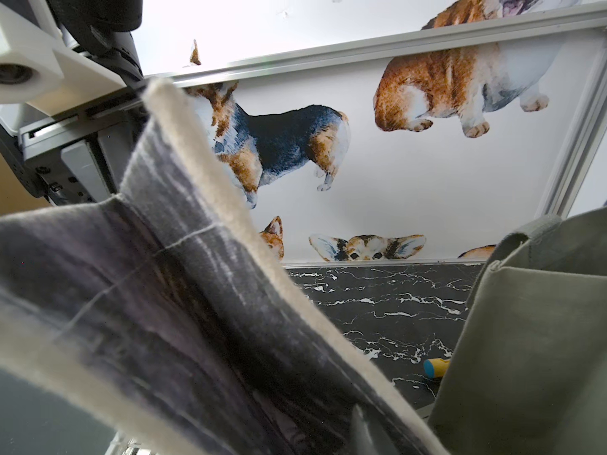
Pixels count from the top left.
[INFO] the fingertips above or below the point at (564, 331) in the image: below
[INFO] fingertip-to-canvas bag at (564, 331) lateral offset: right 19.6 cm
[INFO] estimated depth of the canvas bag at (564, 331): 20.9 cm
